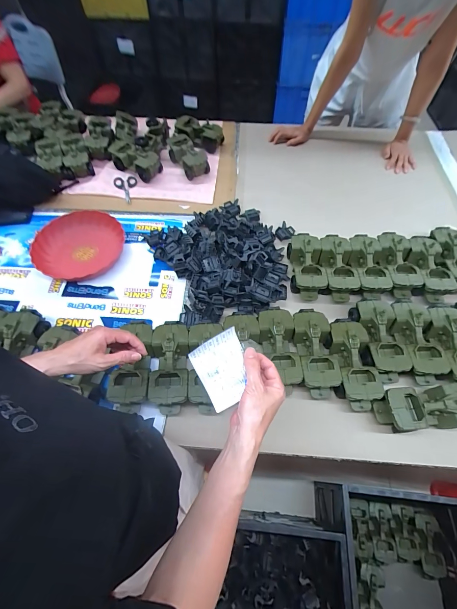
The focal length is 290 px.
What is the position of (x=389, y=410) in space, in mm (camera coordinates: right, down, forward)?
(326, 215, 579)

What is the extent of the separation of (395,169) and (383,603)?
57.06 inches

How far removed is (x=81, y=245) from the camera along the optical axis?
2.658 feet

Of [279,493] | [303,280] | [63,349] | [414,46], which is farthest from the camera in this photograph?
[279,493]

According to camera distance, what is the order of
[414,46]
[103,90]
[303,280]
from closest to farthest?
[303,280], [414,46], [103,90]

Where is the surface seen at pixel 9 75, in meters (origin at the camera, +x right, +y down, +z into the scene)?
(-0.840, -0.879, 1.097)

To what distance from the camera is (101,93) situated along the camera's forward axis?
2026 mm

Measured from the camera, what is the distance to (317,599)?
804mm

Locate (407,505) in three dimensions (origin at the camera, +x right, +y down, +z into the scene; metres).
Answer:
(0.639, 0.717, 1.016)

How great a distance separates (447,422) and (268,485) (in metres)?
0.799

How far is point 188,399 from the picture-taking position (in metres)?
0.562

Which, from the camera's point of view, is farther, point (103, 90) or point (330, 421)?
point (103, 90)

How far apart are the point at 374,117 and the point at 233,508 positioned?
4.692 feet

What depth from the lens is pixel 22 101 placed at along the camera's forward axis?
1178 mm

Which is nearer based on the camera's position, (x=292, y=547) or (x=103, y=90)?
(x=292, y=547)

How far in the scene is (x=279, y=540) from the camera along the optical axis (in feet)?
2.916

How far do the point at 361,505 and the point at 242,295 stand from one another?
36.75 inches

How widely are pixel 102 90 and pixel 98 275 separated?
198.1 centimetres

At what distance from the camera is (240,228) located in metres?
0.783

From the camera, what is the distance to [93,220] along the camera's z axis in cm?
82.2

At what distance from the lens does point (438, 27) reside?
804 mm

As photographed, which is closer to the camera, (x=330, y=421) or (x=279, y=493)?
(x=330, y=421)

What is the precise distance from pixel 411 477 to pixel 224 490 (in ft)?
3.784
